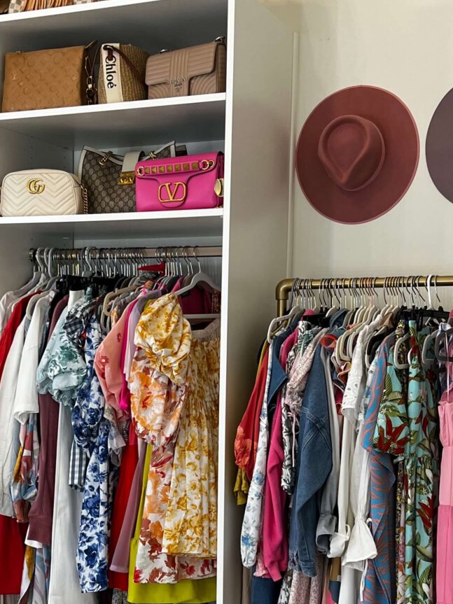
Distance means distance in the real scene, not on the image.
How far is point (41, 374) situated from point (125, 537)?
0.48m

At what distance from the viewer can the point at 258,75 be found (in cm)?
269

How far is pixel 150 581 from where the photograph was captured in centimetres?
247

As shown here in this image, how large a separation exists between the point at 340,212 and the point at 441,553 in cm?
106

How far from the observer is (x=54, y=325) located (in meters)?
2.65

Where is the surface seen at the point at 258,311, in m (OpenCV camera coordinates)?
(0.08, 0.03, 2.72)

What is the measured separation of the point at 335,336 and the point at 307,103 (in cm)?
81

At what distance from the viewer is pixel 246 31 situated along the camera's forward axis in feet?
8.55

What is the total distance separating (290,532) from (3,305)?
104 cm

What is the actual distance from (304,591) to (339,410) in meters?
0.47

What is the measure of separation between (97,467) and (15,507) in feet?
0.94

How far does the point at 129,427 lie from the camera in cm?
257

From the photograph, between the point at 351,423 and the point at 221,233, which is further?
the point at 221,233

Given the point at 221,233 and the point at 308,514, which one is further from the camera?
the point at 221,233

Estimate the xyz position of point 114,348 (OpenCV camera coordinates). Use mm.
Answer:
(-284, 120, 2492)

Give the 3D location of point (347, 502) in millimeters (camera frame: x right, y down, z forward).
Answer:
(292, 485, 2367)

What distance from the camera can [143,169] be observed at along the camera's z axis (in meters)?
2.67

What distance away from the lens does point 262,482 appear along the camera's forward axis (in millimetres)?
2413

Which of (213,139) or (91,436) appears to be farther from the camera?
(213,139)

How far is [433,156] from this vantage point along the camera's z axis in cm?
279

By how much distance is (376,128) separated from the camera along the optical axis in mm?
2819
